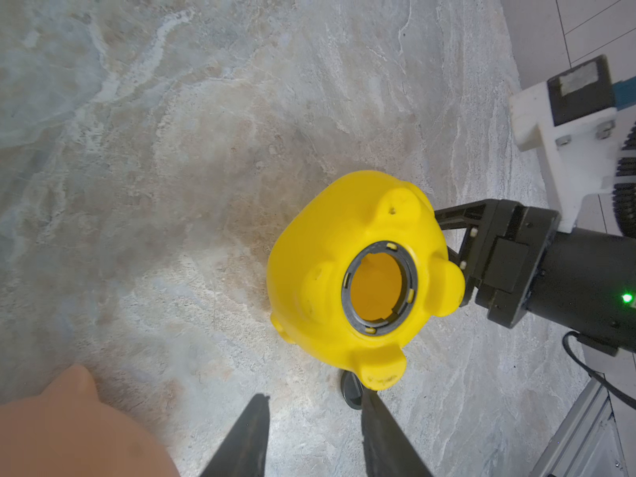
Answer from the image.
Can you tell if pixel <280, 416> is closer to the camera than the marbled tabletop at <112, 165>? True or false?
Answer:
False
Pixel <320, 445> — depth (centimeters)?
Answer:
20.2 cm
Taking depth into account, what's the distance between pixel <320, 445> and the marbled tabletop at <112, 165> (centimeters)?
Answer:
23.2 cm
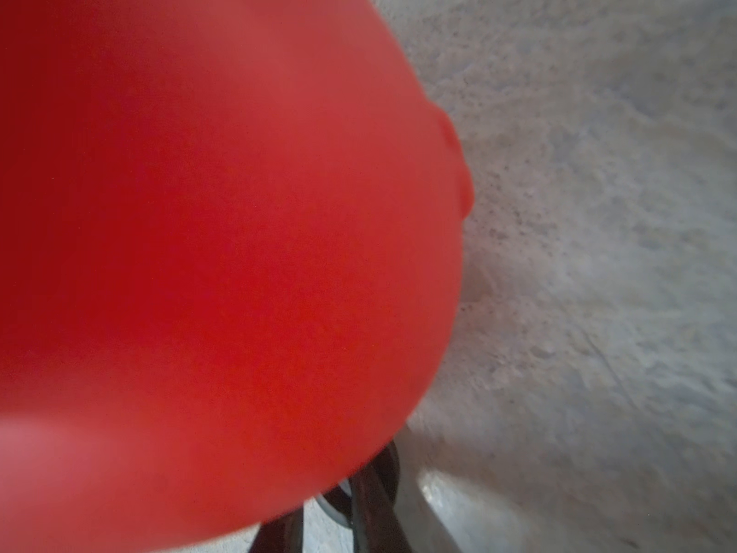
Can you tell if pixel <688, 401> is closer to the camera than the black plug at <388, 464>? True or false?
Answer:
True
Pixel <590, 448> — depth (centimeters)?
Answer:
7.6 cm
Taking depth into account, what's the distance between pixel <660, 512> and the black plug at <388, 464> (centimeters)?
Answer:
5.8 cm
